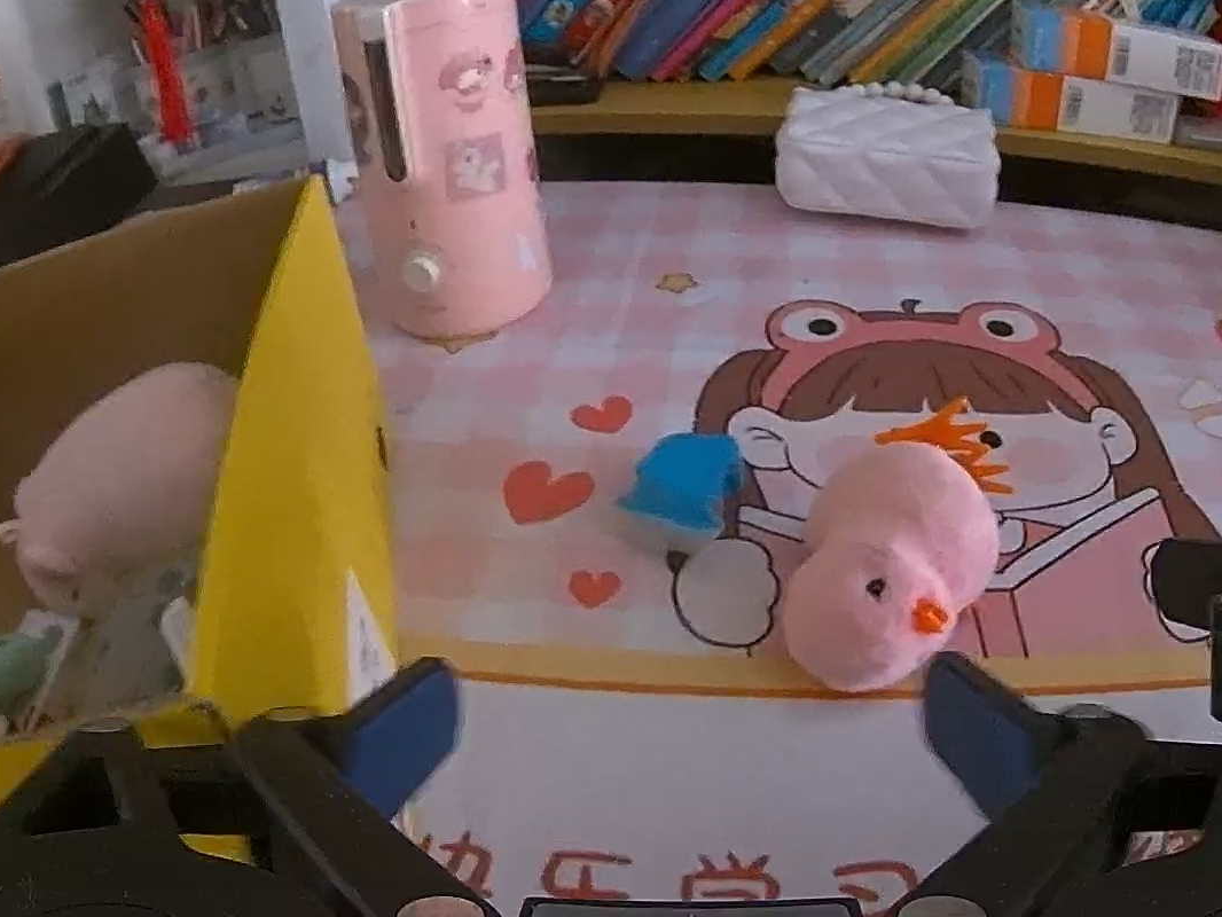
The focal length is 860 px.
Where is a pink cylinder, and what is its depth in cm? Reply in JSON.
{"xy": [433, 76], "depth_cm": 30.5}
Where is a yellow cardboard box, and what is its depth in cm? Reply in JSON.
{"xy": [32, 355], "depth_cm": 25.1}
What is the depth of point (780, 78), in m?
0.559
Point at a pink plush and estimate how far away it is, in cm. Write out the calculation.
Position in the image: (905, 526)
Edge pixels: (808, 671), (958, 462)
Span in the image = √((958 − 808)² + (671 − 462)²) = 257 px
Physical span ≈ 7.2 cm
Distance = focal length × physical span / span in the image = 860 × 7.2 / 257 = 24.1 cm
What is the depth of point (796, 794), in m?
0.214
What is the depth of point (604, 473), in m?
0.313
